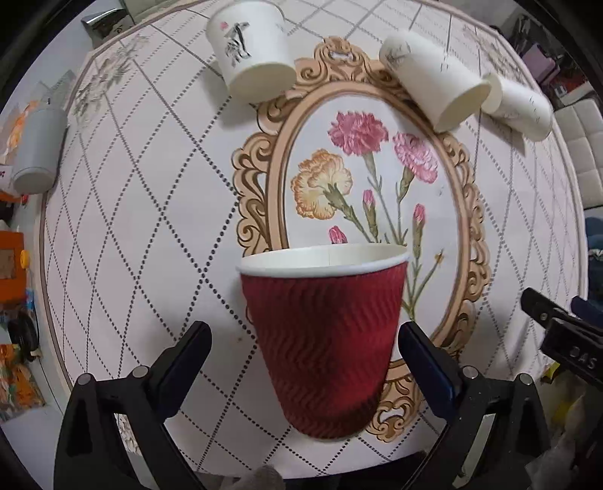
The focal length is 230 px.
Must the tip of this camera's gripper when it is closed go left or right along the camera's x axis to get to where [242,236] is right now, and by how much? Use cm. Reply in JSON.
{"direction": "left", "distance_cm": 4.3}

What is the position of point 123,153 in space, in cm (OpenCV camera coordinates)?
(-17.6, -10.1, 16.0)

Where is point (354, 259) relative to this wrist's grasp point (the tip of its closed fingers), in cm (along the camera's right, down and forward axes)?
(3.5, -3.2, 2.3)

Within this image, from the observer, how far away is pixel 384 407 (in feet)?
0.528

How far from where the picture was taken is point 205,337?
0.104 meters

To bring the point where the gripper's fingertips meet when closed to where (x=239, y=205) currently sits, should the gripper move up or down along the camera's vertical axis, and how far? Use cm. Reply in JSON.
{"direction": "up", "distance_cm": 7.1}

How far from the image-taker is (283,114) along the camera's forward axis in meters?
0.162

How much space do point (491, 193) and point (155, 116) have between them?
33.5 cm

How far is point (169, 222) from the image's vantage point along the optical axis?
16.0cm

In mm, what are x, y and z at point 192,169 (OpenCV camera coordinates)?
(-88, -69, 160)

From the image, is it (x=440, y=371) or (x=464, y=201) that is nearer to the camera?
(x=440, y=371)

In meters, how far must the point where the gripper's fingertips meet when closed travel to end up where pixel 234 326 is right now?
0.061

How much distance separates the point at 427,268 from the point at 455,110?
13.2cm

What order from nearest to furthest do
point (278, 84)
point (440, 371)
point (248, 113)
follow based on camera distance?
point (440, 371)
point (278, 84)
point (248, 113)

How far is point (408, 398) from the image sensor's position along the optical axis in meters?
0.161

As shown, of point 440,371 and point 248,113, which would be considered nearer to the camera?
point 440,371

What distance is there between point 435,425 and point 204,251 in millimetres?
275

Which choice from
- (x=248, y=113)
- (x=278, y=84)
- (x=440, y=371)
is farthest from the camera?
(x=248, y=113)

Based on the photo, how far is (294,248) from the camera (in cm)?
16.0

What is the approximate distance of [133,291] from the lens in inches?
6.27

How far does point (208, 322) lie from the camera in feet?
0.525

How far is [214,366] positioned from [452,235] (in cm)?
22.2

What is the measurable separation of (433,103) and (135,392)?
0.237m

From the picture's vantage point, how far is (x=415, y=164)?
0.536ft

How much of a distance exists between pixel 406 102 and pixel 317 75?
85 millimetres

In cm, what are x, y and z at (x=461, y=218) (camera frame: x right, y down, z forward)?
(13.6, -3.2, 16.4)
